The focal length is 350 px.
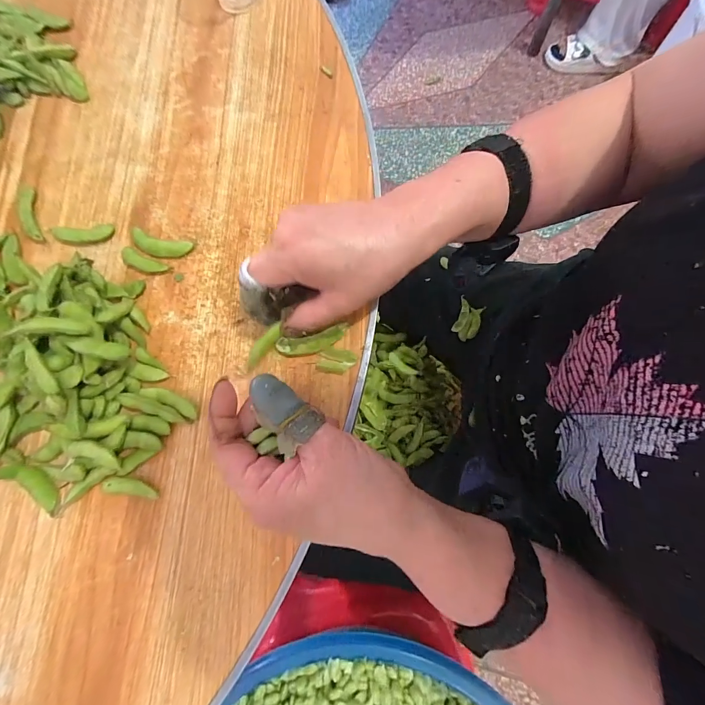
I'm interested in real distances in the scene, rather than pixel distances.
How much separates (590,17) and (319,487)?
1511 mm

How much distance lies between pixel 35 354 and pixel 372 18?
148.6cm

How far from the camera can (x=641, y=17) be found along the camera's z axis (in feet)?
3.150

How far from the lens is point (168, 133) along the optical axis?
324 millimetres

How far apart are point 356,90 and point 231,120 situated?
0.118 m

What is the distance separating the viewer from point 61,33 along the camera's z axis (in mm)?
353

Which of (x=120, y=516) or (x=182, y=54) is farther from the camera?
(x=182, y=54)

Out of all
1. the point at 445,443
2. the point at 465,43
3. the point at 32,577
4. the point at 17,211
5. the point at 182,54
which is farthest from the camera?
the point at 465,43

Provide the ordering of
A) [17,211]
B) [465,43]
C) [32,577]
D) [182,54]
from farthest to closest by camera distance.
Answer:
[465,43], [182,54], [17,211], [32,577]

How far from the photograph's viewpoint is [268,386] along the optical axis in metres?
0.198

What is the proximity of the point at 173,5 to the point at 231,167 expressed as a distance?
7.69 inches

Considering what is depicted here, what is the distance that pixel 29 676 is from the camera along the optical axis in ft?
0.771

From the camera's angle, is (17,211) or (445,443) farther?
(445,443)

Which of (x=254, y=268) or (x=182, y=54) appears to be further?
(x=182, y=54)

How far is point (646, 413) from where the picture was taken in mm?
190

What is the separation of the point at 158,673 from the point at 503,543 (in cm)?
24.3

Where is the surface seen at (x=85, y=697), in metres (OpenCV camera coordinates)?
(-0.176, 0.227, 0.232)

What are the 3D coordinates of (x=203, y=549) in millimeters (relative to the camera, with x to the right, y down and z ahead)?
(-105, 139, 249)

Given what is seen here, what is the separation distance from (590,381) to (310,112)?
1.046ft

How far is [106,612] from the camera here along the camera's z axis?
24.4 cm

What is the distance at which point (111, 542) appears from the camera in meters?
0.254

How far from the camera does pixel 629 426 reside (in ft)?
0.648

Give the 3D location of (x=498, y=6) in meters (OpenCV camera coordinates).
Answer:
(0.495, -1.172, 1.194)
